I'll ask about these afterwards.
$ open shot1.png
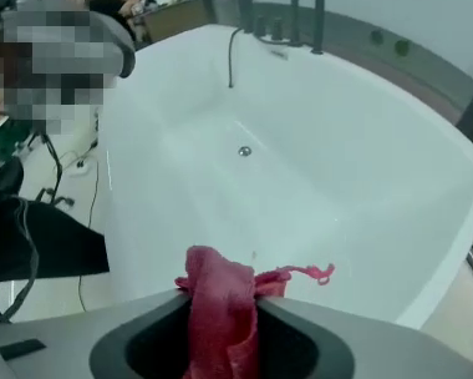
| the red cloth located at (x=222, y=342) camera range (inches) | 2.8 |
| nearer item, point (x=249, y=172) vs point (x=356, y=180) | point (x=356, y=180) |
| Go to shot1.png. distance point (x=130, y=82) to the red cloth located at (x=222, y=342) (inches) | 46.8 |
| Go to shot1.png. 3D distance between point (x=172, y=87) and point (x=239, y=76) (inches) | 15.6 |
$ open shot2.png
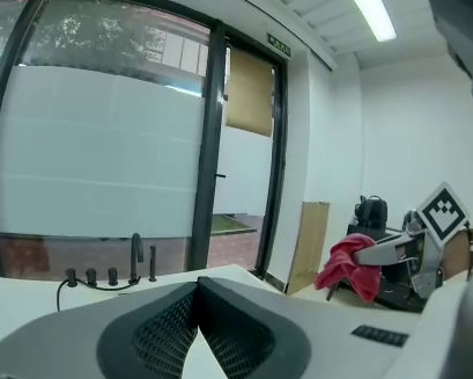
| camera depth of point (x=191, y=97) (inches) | 47.3 |
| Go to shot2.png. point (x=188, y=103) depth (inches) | 47.0 |
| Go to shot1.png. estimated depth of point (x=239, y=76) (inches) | 32.6 |
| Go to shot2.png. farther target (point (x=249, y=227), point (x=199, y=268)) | point (x=249, y=227) |
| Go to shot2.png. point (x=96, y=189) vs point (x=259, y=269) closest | point (x=96, y=189) |
